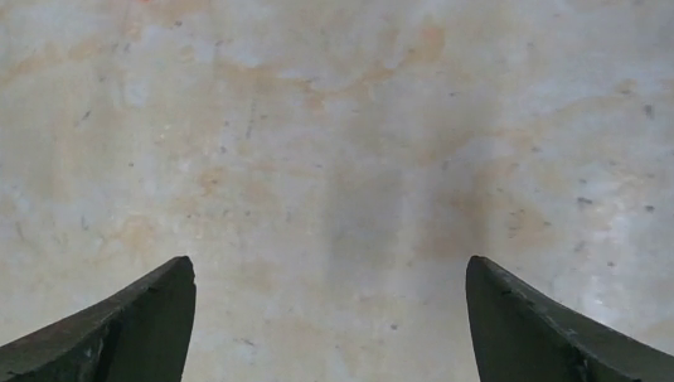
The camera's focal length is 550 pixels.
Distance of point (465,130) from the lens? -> 8.7 inches
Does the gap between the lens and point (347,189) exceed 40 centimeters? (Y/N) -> N
